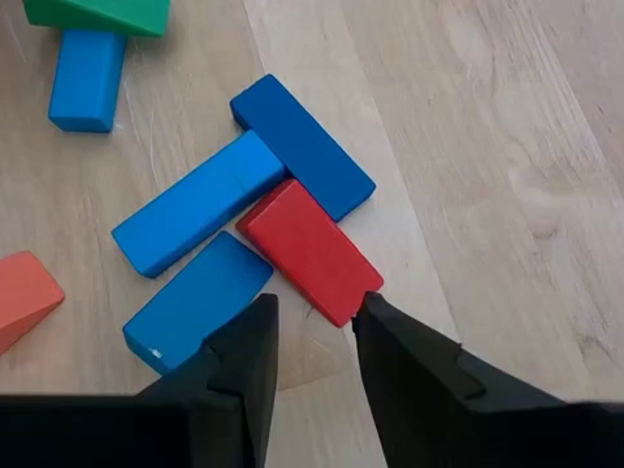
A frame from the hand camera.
For the spot at [203, 181] and the spot at [416, 372], whose distance to the camera is larger?
The spot at [203, 181]
In terms of distance to the camera, which is greater: the spot at [594, 117] or the spot at [137, 386]?
The spot at [594, 117]
Tell me how far into the scene the spot at [206, 111] sits, measured from the camera. I need it in cm.
~19.9 cm
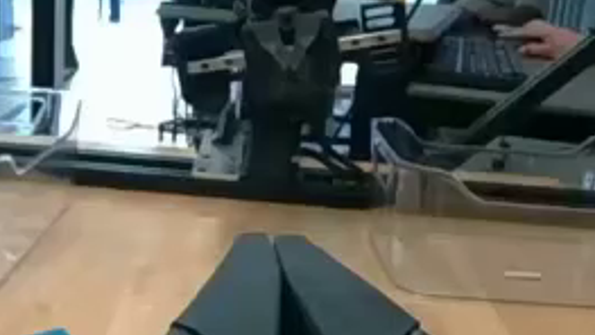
For the spot at [578, 245] and the spot at [589, 82], whose distance to the camera is larger?
The spot at [589, 82]
In terms of distance to the camera, which is greater: the spot at [351, 229] or the spot at [401, 324]?
The spot at [351, 229]
Tell me how far into the scene the spot at [403, 232] sits, measured from the camera. I need it in cm.
~66.6 cm
